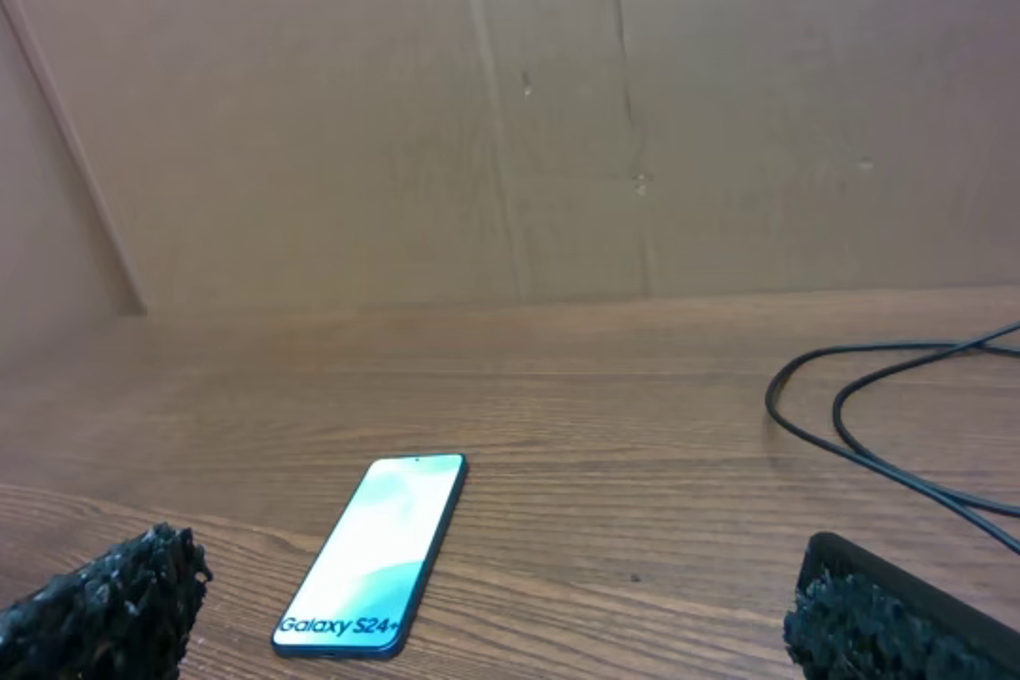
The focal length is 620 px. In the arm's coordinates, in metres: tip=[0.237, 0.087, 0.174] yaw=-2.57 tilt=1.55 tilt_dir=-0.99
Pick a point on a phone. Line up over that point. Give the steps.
Phone: pixel (348, 616)
Going straight down, the gripper lands: below the picture
Gap right in the picture: about -0.123 m
Gap up in the picture: about 0.156 m
Picture right, in the arm's axes = (cos(yaw), sin(yaw)) = (cos(-2.57), sin(-2.57)) = (-0.841, -0.541)
Picture up, in the arm's axes = (-sin(yaw), cos(yaw)) = (0.541, -0.841)
Move = gap right * picture right + gap up * picture up = -0.123 * (-0.841, -0.541) + 0.156 * (0.541, -0.841) = (0.188, -0.065) m
New position = tip + move = (0.237, 0.087) + (0.188, -0.065) = (0.425, 0.022) m
Length of the move = sqrt(0.188^2 + (-0.065)^2) = 0.199 m
Lined up before moving (within 0.02 m)? 0.199 >= 0.02, so no
